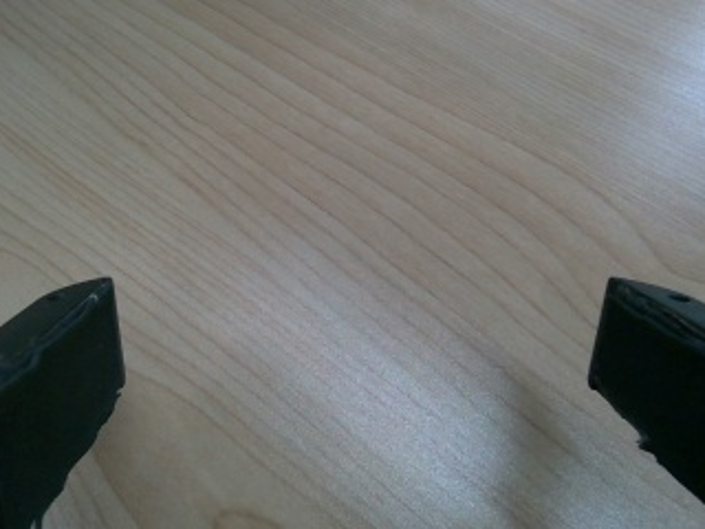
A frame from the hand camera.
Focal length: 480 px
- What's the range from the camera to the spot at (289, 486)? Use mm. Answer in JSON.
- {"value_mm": 102}
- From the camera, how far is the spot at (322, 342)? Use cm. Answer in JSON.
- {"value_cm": 11.9}
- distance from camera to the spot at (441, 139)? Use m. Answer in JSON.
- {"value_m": 0.156}
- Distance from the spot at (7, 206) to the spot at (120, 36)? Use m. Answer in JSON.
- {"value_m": 0.084}
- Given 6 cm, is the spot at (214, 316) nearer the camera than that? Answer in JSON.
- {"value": false}
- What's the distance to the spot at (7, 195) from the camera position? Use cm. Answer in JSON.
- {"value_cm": 13.6}
